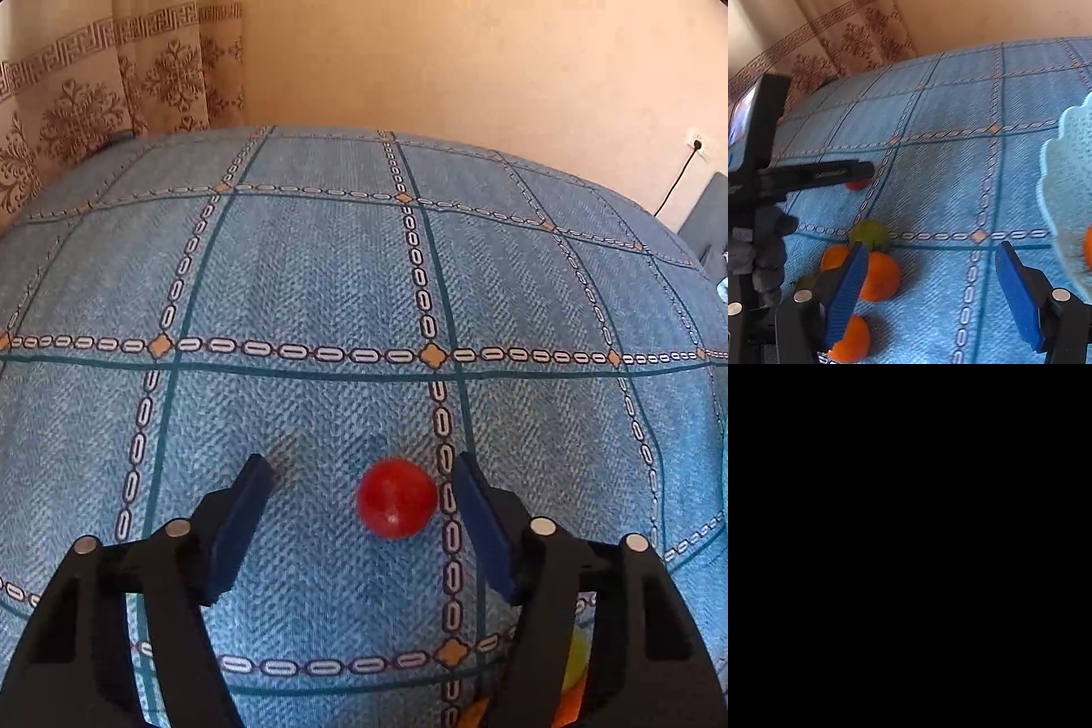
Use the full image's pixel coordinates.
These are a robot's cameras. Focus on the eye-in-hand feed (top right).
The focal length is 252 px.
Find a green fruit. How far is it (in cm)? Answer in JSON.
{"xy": [871, 234], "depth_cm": 20.0}
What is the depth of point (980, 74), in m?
0.362
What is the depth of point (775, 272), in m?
0.170
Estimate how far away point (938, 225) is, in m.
0.216
